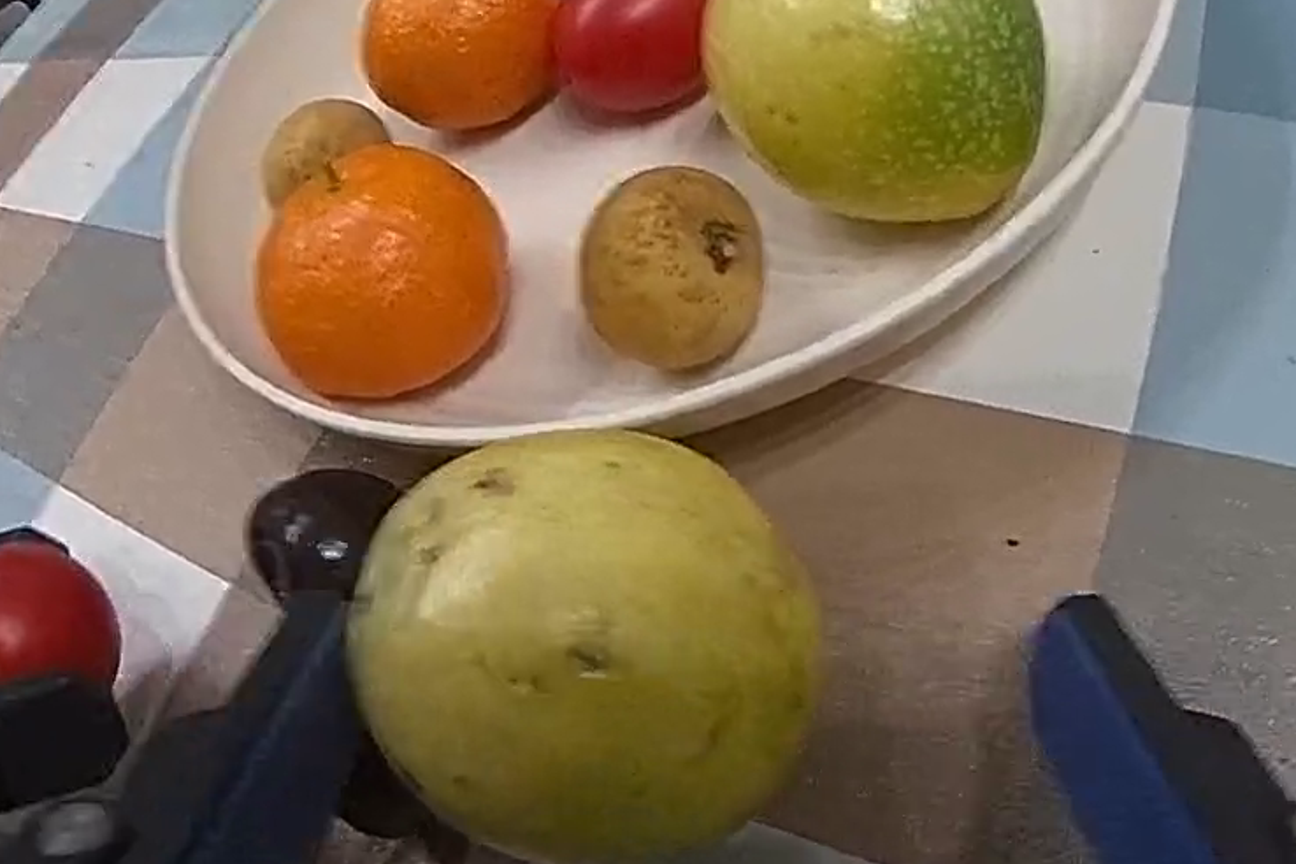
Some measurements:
Query: Which of these is tinier in real life, the small brown fruit at (673, 259) or the green-yellow fruit at (576, 631)?
Result: The small brown fruit
Query: Is the green-yellow fruit at (576, 631) farther from or closer to the camera than the red tomato at (626, 28)? State which.
Result: Closer
Query: To be at the small brown fruit at (673, 259), must the green-yellow fruit at (576, 631) go farther from the camera or closer to it?
Result: Farther
Query: If the red tomato at (626, 28) were slid to the small brown fruit at (673, 259), which way would it move in the image, down or up?
Result: Down
